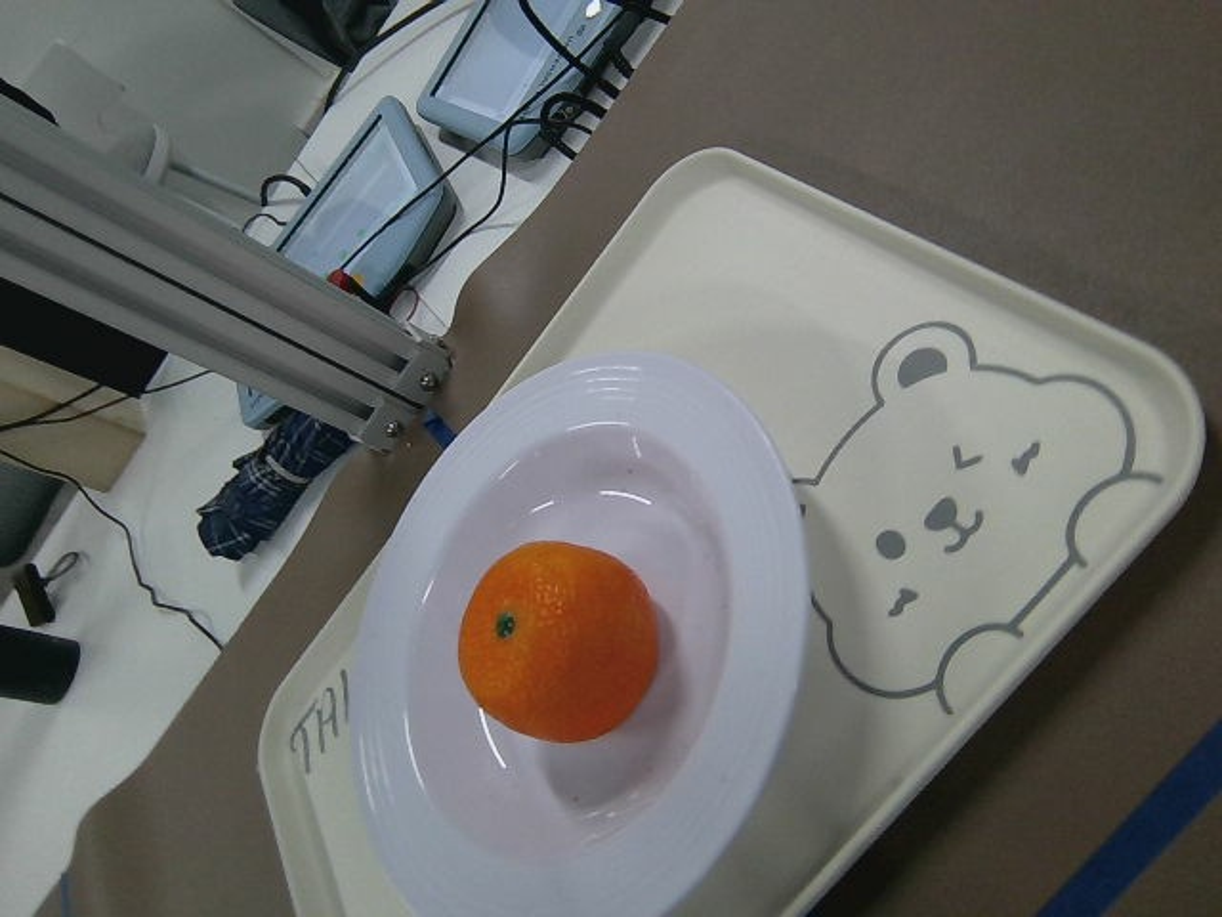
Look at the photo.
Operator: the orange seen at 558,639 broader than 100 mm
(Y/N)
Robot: N
